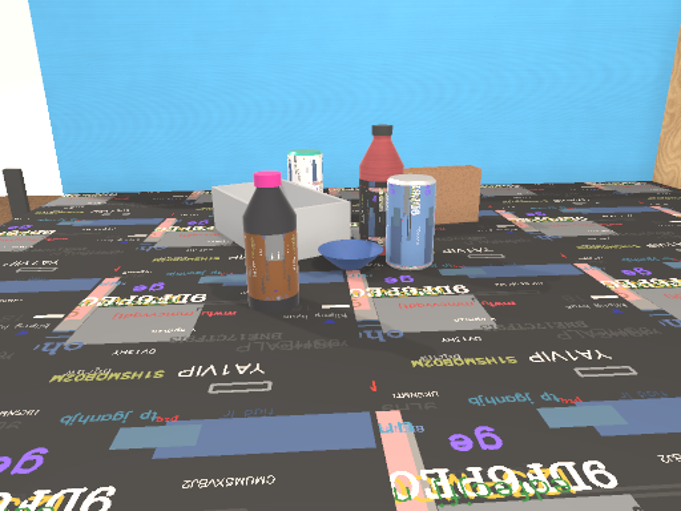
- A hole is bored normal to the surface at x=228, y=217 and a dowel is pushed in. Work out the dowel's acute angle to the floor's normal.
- ~90°
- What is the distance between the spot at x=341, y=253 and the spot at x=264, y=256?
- ~205 mm
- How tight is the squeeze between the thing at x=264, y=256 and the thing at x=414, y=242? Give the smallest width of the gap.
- ~157 mm
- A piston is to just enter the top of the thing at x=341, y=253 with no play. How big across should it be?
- ~89 mm
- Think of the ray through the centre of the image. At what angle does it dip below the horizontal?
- ~19°
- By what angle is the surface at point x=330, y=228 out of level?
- ~90°
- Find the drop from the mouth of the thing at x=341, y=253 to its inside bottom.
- ~23 mm
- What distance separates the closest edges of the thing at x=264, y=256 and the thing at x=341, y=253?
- ~80 mm
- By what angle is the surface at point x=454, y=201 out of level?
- ~90°
